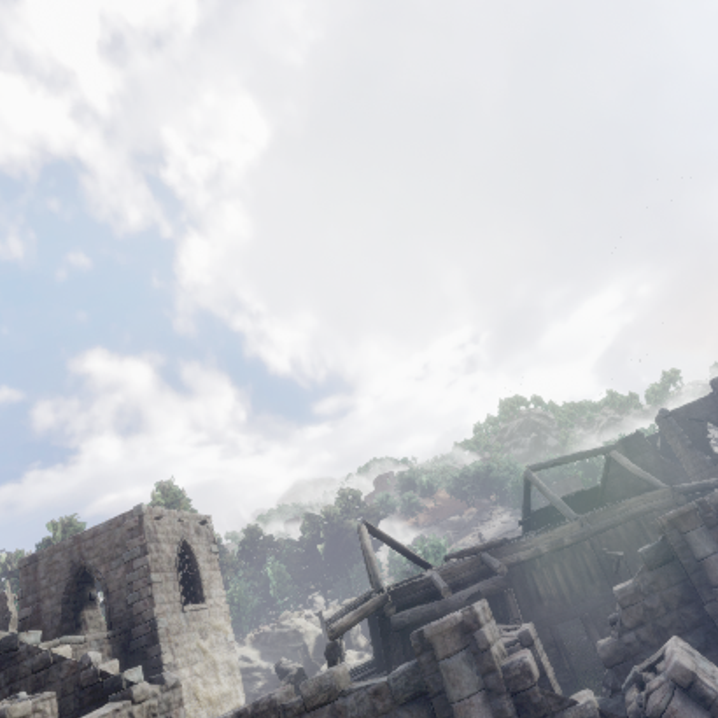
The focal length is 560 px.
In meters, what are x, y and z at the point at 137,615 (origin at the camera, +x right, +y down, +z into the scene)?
(-8.77, 10.16, 25.26)

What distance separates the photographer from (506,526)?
8095cm

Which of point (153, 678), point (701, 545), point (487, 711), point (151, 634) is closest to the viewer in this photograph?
point (487, 711)

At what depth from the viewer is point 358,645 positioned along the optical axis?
159 feet

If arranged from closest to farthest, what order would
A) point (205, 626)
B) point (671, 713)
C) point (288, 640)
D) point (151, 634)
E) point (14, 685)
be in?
point (671, 713)
point (14, 685)
point (151, 634)
point (205, 626)
point (288, 640)

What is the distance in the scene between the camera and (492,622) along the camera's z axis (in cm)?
1120

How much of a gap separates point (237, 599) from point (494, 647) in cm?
5564

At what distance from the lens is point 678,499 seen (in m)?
24.9

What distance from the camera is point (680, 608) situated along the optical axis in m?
13.6

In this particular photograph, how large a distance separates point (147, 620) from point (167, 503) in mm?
35426

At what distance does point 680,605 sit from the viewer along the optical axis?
44.6 ft

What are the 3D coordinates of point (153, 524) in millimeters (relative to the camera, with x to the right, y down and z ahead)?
(-8942, 7116, 27135)

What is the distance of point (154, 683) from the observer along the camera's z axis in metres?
18.0

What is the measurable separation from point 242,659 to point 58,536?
879 inches

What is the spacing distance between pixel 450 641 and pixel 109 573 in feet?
67.0

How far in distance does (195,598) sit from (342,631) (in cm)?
986

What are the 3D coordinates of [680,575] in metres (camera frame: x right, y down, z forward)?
(7.91, 5.19, 13.73)

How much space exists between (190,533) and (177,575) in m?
2.61

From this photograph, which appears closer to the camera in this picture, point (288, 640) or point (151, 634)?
point (151, 634)

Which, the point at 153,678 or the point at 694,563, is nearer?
the point at 694,563

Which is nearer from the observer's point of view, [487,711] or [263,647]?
[487,711]

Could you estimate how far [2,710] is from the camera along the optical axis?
1331 centimetres

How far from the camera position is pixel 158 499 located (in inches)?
2303
